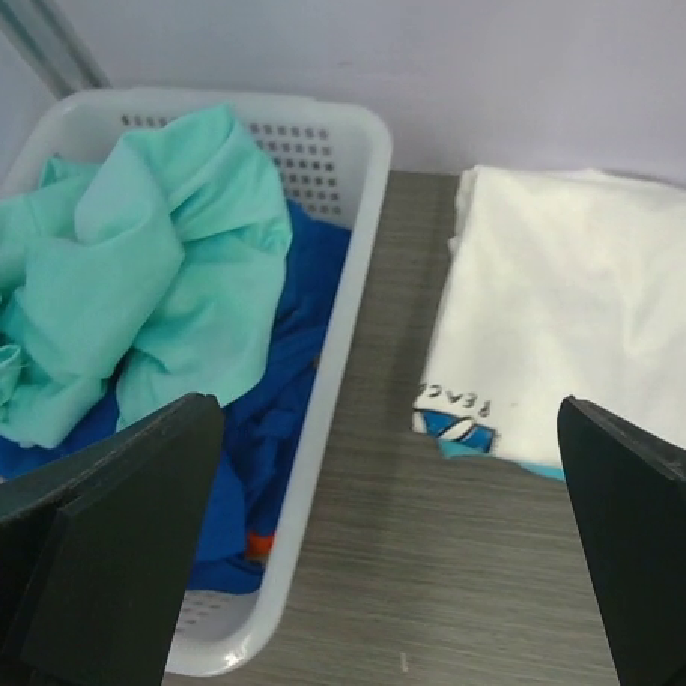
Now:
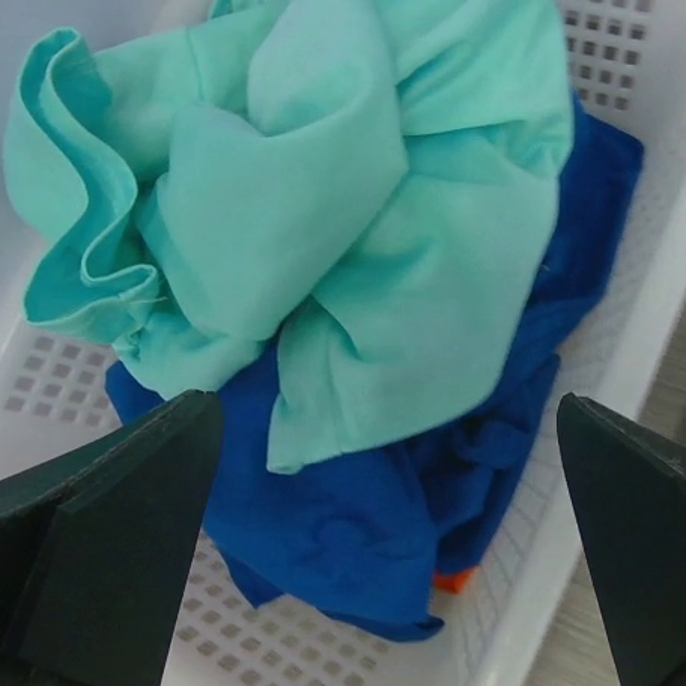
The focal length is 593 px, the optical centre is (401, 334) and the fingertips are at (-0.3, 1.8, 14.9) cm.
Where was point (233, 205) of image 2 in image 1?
[73, 290]
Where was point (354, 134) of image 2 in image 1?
[146, 240]
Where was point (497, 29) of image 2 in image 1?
[232, 174]
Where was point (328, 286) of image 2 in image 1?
[143, 337]
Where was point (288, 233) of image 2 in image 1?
[112, 304]
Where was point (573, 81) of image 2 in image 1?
[297, 199]
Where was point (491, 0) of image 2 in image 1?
[225, 157]
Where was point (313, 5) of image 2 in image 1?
[113, 172]
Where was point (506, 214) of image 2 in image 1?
[253, 277]
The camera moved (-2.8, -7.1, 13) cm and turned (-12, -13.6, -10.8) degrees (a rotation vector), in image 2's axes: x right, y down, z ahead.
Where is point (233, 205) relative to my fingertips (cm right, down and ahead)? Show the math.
In image 1: (73, 290)
Lens distortion: small
Without the rotation = (73, 290) rotated by (12, 13.6, 10.8) degrees = (252, 126)
Shift in y = 126 - 205 = -79 px
Pixels from centre = 126 - 334 = -208 px
Depth = (focal length × move down - pixels from centre × move ahead) / shift = (593 × (-7.1) - (-208) × 13) / (-79) = (-4210.3 - (-2704)) / (-79) = -1506.3 / (-79) = 19.1 cm
Right of the camera = (x - centre x) × depth / focal length = (233 - 401) × 19.1 / 593 = -5.4 cm
Down from the camera = (y - centre y) × depth / focal length = (205 - 334) × 19.1 / 593 = -4.2 cm
Offset = (right, down, depth) - fingertips = (-5.4, -4.2, 19.1) - (-0.3, 1.8, 14.9) = (-5.1, -6.0, 4.2) cm
Is that point where the fingertips would close? no
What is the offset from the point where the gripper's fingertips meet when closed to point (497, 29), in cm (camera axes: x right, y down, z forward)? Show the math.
In image 1: (232, 174)
Lens distortion: small
Without the rotation = (232, 174) rotated by (12, 13.6, 10.8) degrees = (415, 21)
Shift in x = 415 - 497 = -82 px
Pixels from centre = 415 - 401 = 14 px
Depth = (focal length × move right - pixels from centre × move ahead) / shift = (593 × (-2.8) - 14 × 13) / (-82) = (-1660.4 - 182) / (-82) = -1842.4 / (-82) = 22.5 cm
Right of the camera = (x - centre x) × depth / focal length = (497 - 401) × 22.5 / 593 = 3.6 cm
Down from the camera = (y - centre y) × depth / focal length = (29 - 334) × 22.5 / 593 = -11.6 cm
Offset = (right, down, depth) - fingertips = (3.6, -11.6, 22.5) - (-0.3, 1.8, 14.9) = (3.9, -13.4, 7.6) cm
Is that point where the fingertips would close? no
